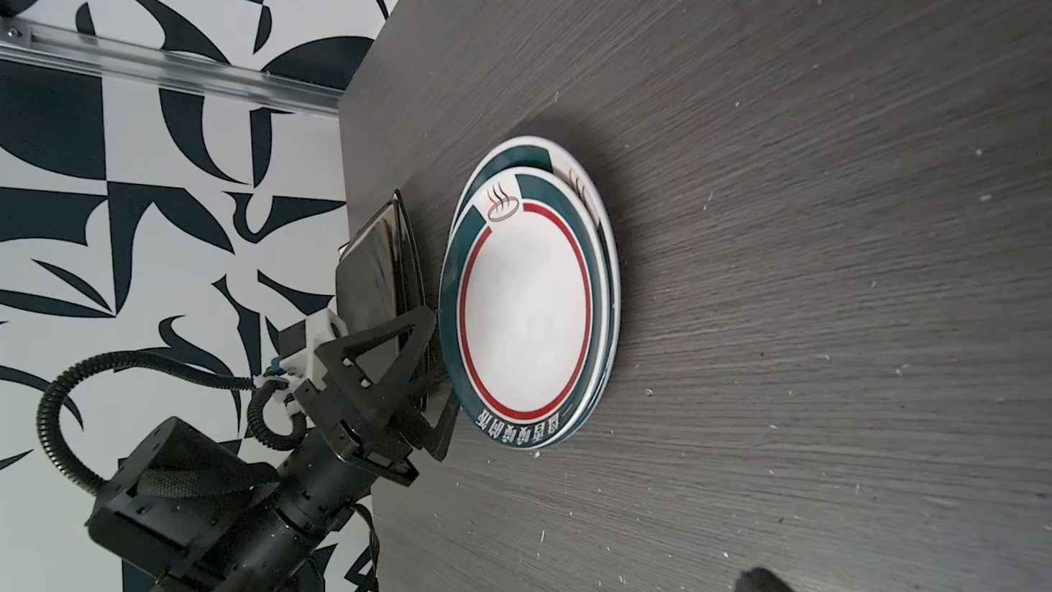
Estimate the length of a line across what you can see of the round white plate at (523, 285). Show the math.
True size: about 18.3 cm
Opposite edges: (517, 447), (531, 168)
Size in the image = sqrt((531 - 517)^2 + (447 - 168)^2) = 279 px
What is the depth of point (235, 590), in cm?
7.8
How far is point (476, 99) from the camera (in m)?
0.415
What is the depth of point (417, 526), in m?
0.559
